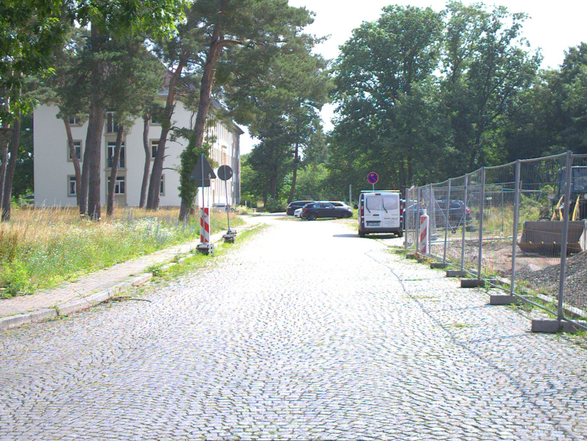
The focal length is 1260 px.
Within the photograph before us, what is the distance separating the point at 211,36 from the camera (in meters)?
79.4

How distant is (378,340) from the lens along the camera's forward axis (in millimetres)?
13230

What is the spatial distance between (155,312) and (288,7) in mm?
51674

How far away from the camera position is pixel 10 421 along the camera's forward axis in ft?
28.2

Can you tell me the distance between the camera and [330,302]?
17709 millimetres

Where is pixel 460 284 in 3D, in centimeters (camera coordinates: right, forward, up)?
(285, 2151, -108)

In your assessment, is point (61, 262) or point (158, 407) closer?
point (158, 407)

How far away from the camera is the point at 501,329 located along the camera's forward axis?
46.9ft

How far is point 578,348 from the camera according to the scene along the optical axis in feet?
41.0

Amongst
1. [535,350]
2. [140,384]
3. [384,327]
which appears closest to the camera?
[140,384]

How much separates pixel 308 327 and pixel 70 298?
581 cm

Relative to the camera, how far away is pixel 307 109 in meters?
67.1

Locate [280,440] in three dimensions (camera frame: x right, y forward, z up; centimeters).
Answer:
(-8, 791, -137)

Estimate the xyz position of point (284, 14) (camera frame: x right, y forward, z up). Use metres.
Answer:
(-0.49, 67.02, 10.90)

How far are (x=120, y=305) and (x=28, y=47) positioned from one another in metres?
4.50

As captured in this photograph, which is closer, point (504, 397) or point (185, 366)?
point (504, 397)

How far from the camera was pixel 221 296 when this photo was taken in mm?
19463

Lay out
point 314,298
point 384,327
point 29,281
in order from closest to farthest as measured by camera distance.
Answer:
point 384,327 < point 314,298 < point 29,281

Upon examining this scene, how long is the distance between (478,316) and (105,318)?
483 centimetres

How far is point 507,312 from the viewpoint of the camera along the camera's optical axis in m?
16.2

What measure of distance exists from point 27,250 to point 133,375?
13.3m

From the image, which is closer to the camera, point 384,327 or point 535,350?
point 535,350

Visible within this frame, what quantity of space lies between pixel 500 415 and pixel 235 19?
59049mm
